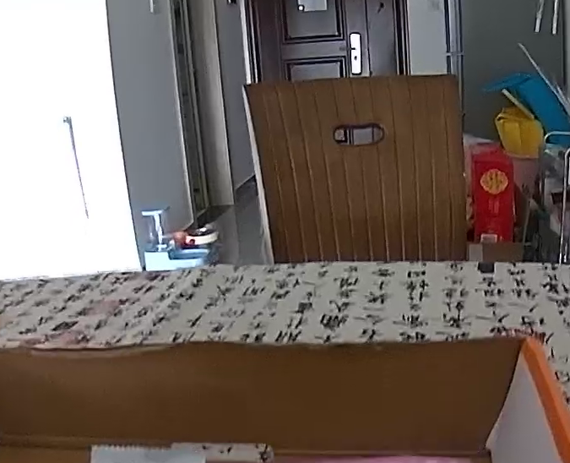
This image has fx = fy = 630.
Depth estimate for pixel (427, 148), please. 1162 mm.
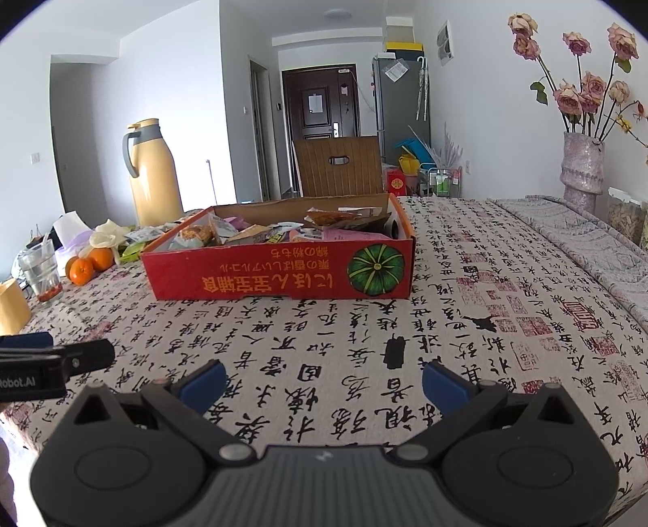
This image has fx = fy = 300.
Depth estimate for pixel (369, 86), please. 3953 mm.
